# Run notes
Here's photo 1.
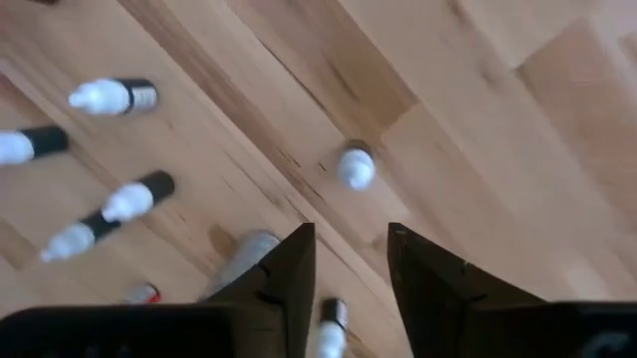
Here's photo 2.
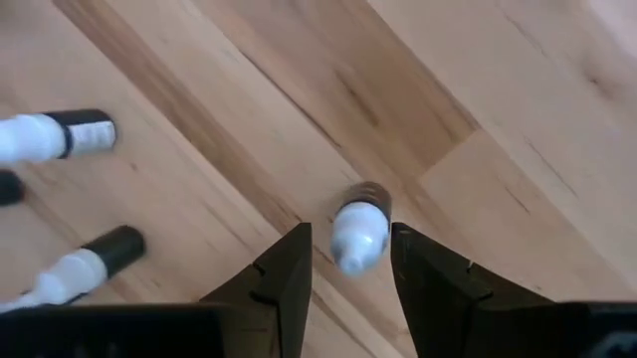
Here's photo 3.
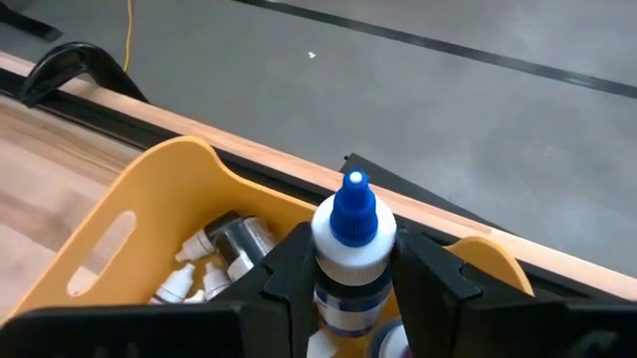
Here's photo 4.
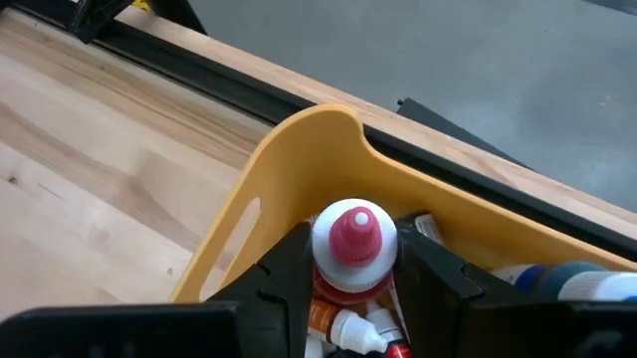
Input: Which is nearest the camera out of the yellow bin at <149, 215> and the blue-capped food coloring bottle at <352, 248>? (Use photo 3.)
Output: blue-capped food coloring bottle
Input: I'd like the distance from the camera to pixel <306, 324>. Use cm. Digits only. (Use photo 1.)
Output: 8
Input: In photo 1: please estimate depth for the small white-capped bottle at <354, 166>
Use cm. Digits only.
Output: 15
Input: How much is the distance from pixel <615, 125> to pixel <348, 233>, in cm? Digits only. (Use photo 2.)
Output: 9
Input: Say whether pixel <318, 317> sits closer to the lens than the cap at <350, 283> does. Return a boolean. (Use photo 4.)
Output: False
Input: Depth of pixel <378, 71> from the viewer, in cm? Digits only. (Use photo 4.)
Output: 110
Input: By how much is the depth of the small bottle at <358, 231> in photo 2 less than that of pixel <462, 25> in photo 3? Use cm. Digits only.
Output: 154
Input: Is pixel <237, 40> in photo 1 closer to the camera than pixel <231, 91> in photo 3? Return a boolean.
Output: True
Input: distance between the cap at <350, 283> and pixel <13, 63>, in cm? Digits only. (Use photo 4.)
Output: 28
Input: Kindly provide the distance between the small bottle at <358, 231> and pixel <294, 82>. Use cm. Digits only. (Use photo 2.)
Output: 6
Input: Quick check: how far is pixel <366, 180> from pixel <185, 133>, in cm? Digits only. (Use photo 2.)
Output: 8
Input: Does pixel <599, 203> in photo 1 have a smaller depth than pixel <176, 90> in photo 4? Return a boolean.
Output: True
